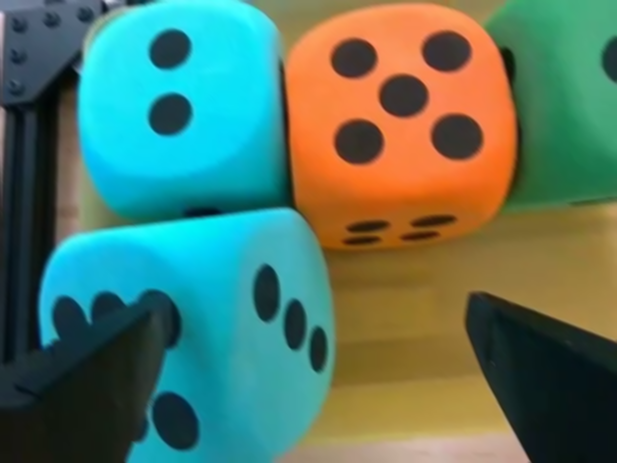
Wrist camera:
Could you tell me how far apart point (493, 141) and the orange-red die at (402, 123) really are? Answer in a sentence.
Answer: That's roughly 31 mm.
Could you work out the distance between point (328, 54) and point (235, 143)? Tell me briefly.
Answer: 46 mm or so.
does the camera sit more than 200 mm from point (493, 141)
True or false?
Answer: False.
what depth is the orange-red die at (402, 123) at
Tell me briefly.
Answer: 143 mm, roughly.
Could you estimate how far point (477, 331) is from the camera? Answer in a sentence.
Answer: I'd say 104 mm.
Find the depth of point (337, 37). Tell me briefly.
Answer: Somewhere near 151 mm.
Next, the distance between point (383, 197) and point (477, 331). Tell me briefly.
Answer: Around 55 mm, point to point.
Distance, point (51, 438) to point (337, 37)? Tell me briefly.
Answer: Close to 145 mm.
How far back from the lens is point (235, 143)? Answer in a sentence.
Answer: That's 144 mm.
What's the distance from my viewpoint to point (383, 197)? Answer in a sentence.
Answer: The camera is 143 mm from point (383, 197).
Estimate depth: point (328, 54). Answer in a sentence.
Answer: Its depth is about 150 mm.
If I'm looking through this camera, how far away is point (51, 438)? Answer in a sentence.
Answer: It's about 59 mm away.
